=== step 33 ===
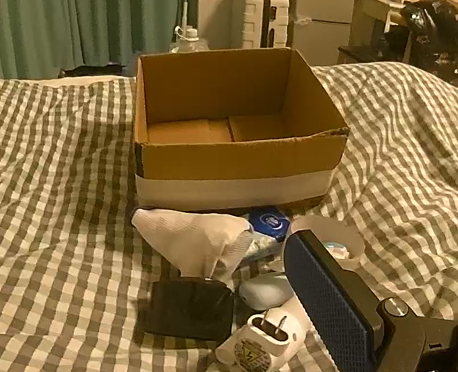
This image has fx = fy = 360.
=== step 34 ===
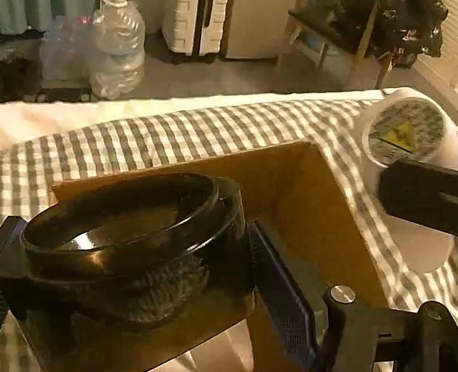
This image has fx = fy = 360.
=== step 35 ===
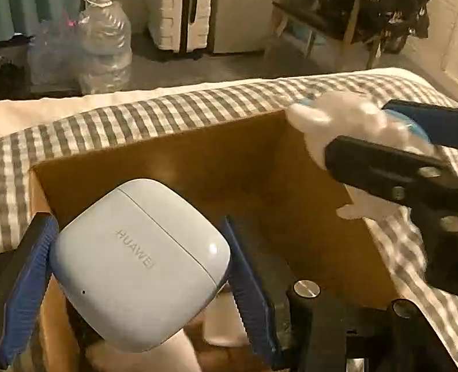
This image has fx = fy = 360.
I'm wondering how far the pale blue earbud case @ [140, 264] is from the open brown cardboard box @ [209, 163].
That's roughly 8.5 inches.

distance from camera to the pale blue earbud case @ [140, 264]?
Maybe 3.8 inches.

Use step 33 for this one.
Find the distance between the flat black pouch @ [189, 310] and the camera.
Around 11.0 inches.

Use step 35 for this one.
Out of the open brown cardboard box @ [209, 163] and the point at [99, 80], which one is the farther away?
My answer is the point at [99, 80].

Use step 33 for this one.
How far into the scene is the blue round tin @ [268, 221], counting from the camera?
15.0 inches from the camera.

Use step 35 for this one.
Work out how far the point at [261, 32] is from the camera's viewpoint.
The camera is 77.5 inches from the point at [261, 32].

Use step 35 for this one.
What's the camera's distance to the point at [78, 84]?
62.3 inches or so.

